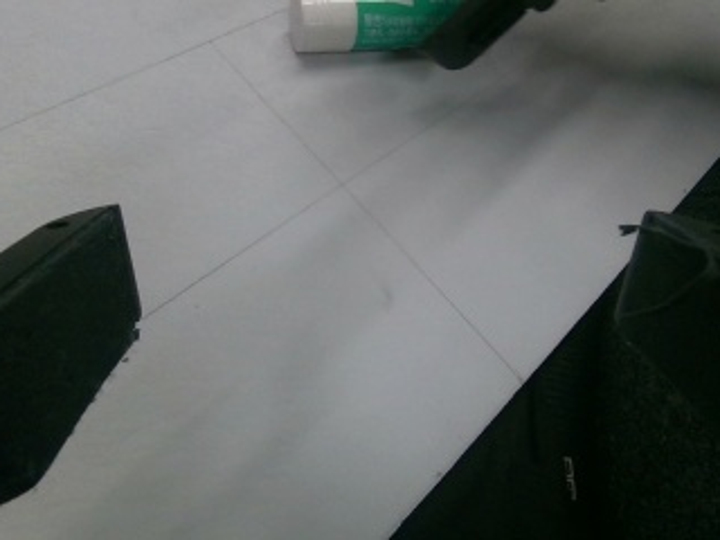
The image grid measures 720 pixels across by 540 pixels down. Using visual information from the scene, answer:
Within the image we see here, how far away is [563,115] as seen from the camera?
0.26m

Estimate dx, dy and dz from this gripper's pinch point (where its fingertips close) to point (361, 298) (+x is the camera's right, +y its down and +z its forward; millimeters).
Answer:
(-1, 15, 79)

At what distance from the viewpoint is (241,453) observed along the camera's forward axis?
0.15 metres

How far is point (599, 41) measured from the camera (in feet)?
0.96

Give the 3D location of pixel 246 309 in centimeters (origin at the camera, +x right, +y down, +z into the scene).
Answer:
(-4.1, 1.4, 17.3)

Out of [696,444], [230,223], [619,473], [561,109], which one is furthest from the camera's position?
[561,109]

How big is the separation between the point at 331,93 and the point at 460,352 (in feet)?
0.42

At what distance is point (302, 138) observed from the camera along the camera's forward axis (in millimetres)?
209

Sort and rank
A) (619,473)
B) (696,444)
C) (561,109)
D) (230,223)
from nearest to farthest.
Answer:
(230,223), (696,444), (619,473), (561,109)

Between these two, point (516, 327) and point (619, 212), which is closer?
point (516, 327)

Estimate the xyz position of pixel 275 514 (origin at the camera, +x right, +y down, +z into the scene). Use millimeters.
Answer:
(-26, 76, 150)

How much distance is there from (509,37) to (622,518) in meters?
0.25

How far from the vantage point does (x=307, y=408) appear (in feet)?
0.54

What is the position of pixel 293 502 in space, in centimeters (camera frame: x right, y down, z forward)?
(-2.1, 7.3, 15.2)

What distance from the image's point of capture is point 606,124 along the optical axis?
0.864 feet

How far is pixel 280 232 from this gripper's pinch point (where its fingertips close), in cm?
8.8

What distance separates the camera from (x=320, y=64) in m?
0.23

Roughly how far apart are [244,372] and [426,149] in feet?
0.42

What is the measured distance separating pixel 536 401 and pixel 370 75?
181 millimetres

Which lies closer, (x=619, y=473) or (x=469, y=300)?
(x=469, y=300)

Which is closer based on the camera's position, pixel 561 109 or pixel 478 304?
pixel 478 304

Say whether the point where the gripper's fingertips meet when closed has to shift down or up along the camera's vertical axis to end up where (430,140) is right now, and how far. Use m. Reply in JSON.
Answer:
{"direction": "up", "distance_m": 0.055}

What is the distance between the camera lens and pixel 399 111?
0.23 metres

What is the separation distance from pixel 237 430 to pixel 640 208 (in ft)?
0.71

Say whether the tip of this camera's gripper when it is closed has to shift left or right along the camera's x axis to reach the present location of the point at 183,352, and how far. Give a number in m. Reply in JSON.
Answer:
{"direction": "left", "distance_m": 0.061}

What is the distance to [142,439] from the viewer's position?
0.15 metres
